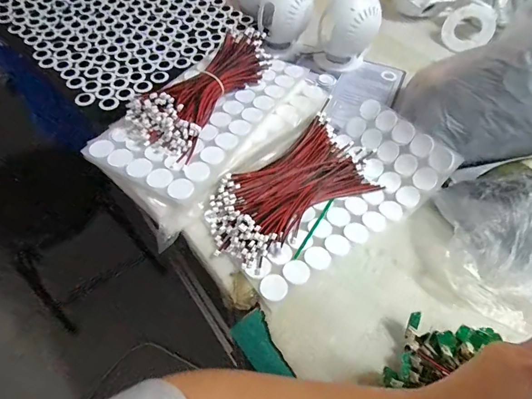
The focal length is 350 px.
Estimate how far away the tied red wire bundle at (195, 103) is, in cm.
48.3
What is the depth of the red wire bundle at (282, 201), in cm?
45.2
